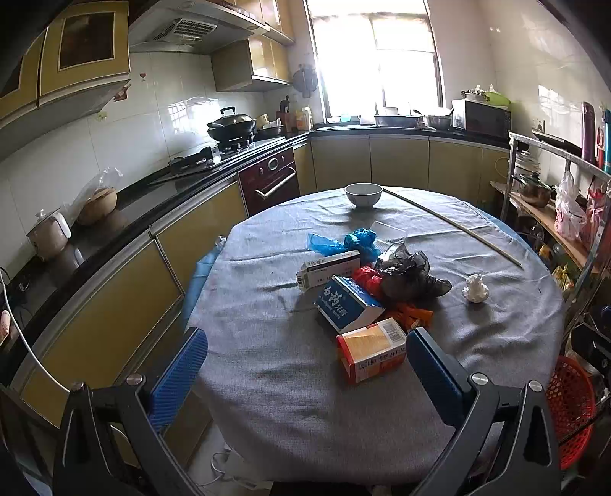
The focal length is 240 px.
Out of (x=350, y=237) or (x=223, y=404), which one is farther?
(x=350, y=237)

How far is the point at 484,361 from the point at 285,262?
423 mm

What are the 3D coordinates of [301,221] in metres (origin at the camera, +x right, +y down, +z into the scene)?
(-0.010, -0.115, 0.661)

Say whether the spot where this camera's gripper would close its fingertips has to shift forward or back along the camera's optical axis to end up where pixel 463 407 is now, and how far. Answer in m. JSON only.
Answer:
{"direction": "back", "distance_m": 0.077}

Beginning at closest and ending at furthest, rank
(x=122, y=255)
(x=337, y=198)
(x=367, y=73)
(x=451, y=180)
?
(x=122, y=255) < (x=337, y=198) < (x=451, y=180) < (x=367, y=73)

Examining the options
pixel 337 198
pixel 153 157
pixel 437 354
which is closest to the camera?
pixel 437 354

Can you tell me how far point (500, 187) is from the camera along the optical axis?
1.112m

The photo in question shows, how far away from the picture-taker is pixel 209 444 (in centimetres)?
61.4

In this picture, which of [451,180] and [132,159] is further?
[451,180]

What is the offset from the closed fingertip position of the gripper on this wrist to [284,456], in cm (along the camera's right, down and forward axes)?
(-2.3, 18.6, 6.8)

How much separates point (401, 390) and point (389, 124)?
5.631ft

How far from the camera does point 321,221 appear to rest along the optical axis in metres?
0.648

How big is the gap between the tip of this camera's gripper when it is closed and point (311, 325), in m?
0.237

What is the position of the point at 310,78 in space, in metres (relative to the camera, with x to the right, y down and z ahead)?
(0.048, -1.680, 1.656)

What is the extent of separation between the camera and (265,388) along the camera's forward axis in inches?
10.83

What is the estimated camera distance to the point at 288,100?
5.758ft

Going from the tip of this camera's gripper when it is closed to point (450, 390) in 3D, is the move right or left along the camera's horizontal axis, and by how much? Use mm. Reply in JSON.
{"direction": "right", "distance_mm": 51}

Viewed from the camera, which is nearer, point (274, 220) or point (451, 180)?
point (274, 220)

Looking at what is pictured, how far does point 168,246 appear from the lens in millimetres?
550

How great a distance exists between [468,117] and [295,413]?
1975 millimetres

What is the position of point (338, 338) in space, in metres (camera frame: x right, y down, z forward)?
(0.040, 0.093, 0.273)

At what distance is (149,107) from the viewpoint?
2.694 ft

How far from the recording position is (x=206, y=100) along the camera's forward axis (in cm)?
121.0

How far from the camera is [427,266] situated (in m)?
0.314

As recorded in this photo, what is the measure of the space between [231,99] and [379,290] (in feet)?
6.093

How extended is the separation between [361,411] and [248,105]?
2181 mm

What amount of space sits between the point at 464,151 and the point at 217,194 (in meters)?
1.588
